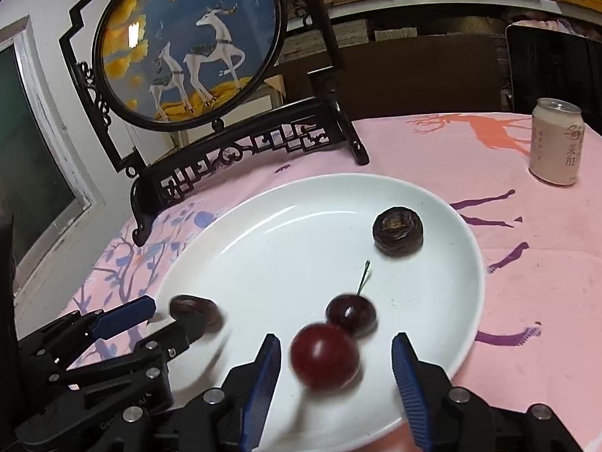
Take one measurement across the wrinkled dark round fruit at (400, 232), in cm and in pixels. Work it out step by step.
True span ≈ 4.0 cm
Endpoints: (372, 232), (423, 232)
Span in the image = 423 - 372 = 51 px
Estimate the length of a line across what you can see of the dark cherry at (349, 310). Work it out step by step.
True span ≈ 3.2 cm
Endpoints: (331, 299), (375, 327)
Span in the image = sqrt((375 - 331)^2 + (327 - 299)^2) = 52 px
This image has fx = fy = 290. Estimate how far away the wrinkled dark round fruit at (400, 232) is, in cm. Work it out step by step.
Depth = focal length * true span / span in the image = 290 * 4.0 / 51 = 22.7 cm
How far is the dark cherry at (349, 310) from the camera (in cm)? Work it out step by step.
Depth = focal length * true span / span in the image = 290 * 3.2 / 52 = 17.8 cm
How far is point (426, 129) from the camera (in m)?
0.409
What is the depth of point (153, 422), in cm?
6.3
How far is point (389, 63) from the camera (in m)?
0.828
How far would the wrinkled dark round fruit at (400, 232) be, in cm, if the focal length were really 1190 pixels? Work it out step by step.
Depth = focal length * true span / span in the image = 1190 * 4.0 / 51 = 93.3 cm
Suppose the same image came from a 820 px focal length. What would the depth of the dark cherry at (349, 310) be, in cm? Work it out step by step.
Depth = focal length * true span / span in the image = 820 * 3.2 / 52 = 50.5 cm
